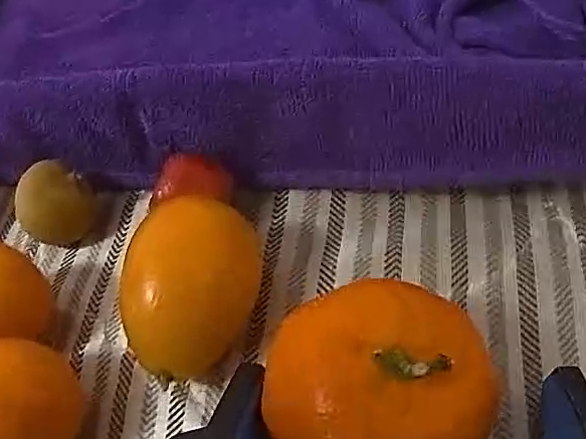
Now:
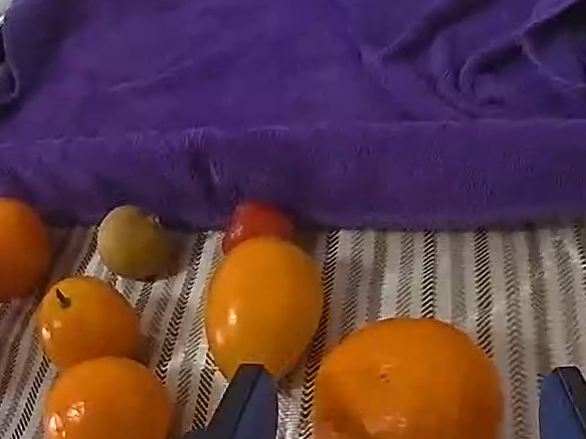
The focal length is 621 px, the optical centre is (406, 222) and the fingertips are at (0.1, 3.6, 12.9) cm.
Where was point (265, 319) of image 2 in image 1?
[189, 295]
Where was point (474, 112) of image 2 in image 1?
[455, 54]
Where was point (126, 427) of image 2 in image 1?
[30, 418]
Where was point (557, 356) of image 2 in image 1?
[547, 347]
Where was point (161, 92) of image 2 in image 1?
[106, 36]
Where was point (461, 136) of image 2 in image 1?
[440, 76]
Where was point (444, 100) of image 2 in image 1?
[421, 42]
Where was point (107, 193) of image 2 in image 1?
[33, 146]
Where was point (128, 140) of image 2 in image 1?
[51, 83]
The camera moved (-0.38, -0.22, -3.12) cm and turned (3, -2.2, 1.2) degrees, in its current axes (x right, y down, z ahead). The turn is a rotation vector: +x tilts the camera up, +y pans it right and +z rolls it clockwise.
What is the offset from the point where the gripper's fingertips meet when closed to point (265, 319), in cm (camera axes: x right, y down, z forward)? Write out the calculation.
Match in image 1: (189, 295)
Lens distortion: too large to triangulate
Estimated depth ≈ 15.3 cm
Right of the camera = (x - centre x) * depth / focal length = (265 - 406) * 15.3 / 621 = -3.5 cm
Down from the camera = (y - centre y) * depth / focal length = (319 - 222) * 15.3 / 621 = 2.4 cm
Offset = (right, down, depth) - fingertips = (-3.5, 2.4, 15.3) - (0.1, 3.6, 12.9) = (-3.6, -1.2, 2.4) cm
If I closed now, would that point be between the fingertips? no
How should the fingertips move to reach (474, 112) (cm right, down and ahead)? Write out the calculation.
Match in image 1: (455, 54)
Lens distortion: too large to triangulate
Estimated depth ≈ 21.7 cm
Right of the camera = (x - centre x) * depth / focal length = (474 - 406) * 21.7 / 621 = 2.4 cm
Down from the camera = (y - centre y) * depth / focal length = (112 - 222) * 21.7 / 621 = -3.8 cm
Offset = (right, down, depth) - fingertips = (2.4, -3.8, 21.7) - (0.1, 3.6, 12.9) = (2.3, -7.4, 8.8) cm
If I closed now, would that point be between the fingertips? no
